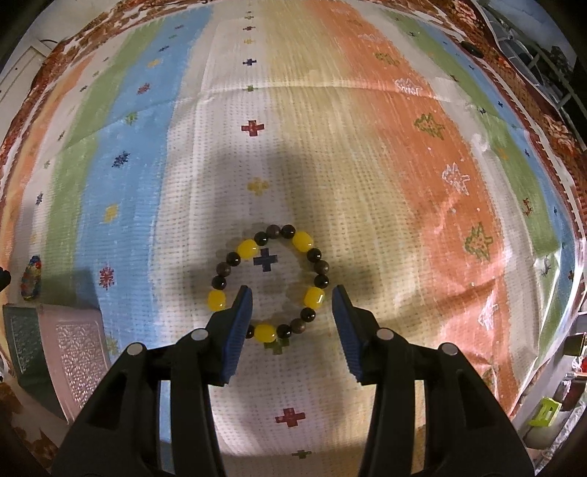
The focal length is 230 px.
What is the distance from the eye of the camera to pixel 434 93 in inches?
8.57

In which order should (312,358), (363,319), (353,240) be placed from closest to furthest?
(363,319) < (312,358) < (353,240)

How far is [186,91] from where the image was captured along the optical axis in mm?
196

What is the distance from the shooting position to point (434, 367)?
0.202 ft

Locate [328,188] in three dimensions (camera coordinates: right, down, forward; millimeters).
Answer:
(28, -39, 174)

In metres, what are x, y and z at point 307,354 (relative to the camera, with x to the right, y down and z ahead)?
(0.010, 0.078, 0.135)

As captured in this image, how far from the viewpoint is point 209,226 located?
16.1cm

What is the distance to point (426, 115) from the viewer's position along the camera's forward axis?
0.20 meters

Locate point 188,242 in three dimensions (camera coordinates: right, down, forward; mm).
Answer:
(-79, 4, 156)

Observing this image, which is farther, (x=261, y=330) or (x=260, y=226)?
(x=260, y=226)

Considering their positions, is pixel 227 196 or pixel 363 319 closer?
pixel 363 319

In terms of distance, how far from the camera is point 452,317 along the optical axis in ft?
0.46

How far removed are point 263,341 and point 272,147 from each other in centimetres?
15.1

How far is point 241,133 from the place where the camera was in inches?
7.21

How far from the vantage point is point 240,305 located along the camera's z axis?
0.10m

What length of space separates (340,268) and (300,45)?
293 millimetres

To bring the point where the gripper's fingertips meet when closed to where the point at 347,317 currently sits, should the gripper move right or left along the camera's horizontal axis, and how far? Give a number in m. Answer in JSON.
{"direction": "right", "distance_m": 0.022}

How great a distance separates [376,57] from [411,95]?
3.47 inches

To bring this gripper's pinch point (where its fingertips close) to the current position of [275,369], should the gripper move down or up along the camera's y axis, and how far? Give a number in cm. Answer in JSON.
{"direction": "down", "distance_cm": 5.1}

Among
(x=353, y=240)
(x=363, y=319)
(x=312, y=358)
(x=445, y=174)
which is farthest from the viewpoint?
(x=445, y=174)

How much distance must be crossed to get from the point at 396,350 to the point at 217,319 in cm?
7.2

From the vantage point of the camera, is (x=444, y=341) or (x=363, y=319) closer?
(x=363, y=319)

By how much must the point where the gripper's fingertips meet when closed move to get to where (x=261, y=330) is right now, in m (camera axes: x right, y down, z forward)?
(-0.022, 0.024, 0.007)

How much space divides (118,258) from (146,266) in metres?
0.04

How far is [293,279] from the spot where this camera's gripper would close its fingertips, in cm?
2.6

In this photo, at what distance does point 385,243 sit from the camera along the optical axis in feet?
0.53

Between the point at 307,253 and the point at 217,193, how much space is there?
0.09 m
